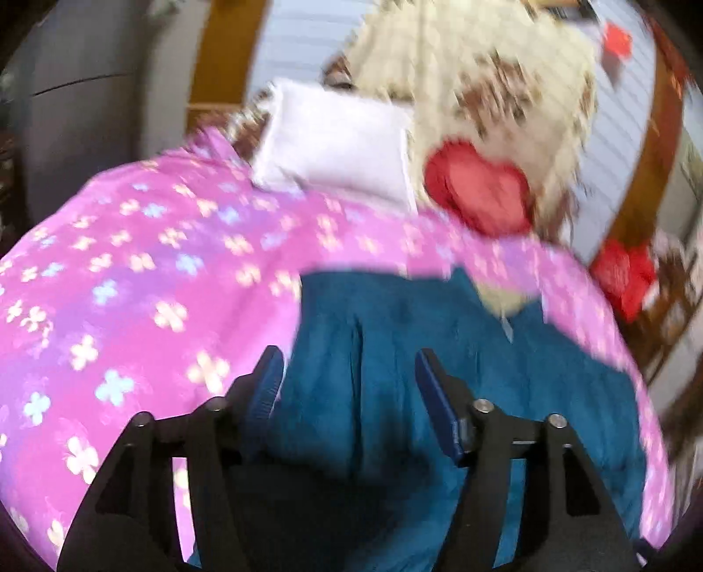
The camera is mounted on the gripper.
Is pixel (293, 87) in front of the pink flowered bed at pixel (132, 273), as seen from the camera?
No
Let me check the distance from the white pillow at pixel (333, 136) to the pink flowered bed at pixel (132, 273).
55.7 centimeters
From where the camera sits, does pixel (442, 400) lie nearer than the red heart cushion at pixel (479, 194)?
Yes
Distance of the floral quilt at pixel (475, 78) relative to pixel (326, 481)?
105.1 centimeters
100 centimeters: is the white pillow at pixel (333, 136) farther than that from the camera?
No
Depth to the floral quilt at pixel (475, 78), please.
62.9 centimeters
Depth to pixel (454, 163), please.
80.3 centimeters
